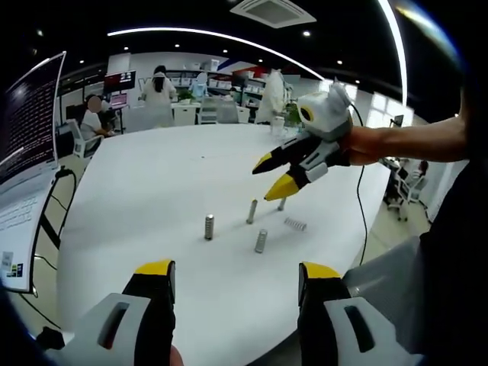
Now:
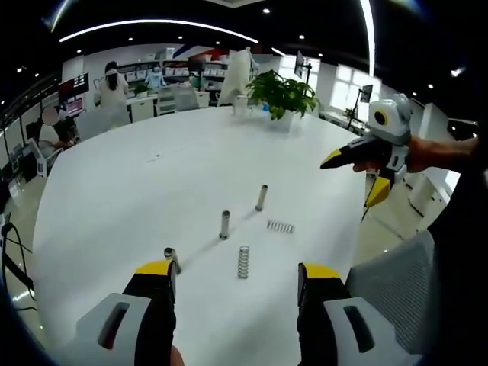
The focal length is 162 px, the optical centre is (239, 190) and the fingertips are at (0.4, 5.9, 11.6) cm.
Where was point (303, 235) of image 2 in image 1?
[313, 233]
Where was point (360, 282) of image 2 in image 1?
[358, 279]
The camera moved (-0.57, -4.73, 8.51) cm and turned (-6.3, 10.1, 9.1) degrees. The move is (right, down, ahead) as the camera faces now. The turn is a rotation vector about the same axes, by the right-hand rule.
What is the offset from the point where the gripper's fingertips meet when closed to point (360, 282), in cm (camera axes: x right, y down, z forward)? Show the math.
Same point in image 1: (358, 279)
Lens distortion: too large to triangulate
Depth by eye ≈ 18.6 cm
Right of the camera ≈ 20.8 cm
Down from the camera ≈ 16.0 cm
From the fingertips = (right, down, depth) - fingertips = (20.8, 16.0, 18.6) - (0.4, 5.9, 11.6) = (20.4, 10.1, 7.0) cm
Would the fingertips close on that exact spot? no
